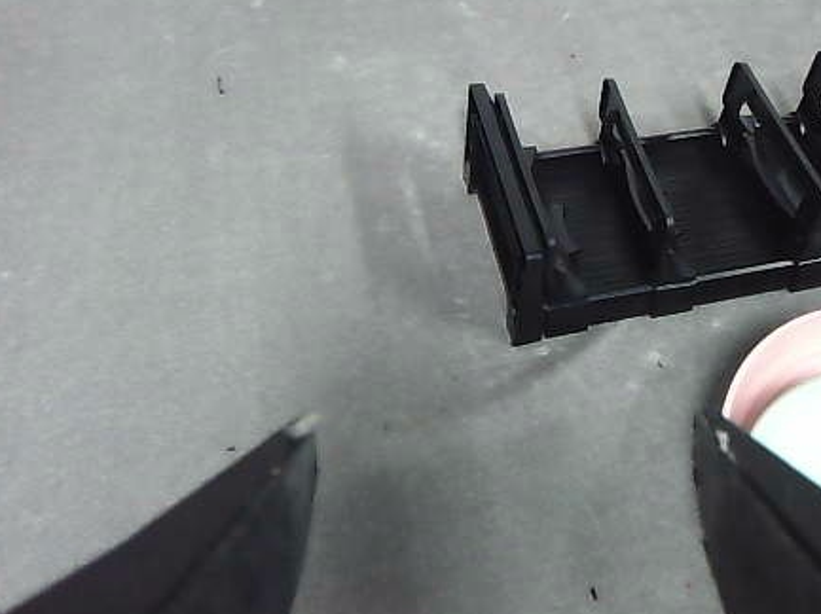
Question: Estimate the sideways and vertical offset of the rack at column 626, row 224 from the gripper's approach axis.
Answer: Move 7 cm right and 10 cm down.

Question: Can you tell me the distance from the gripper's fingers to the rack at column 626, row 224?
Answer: 38 cm in a straight line.

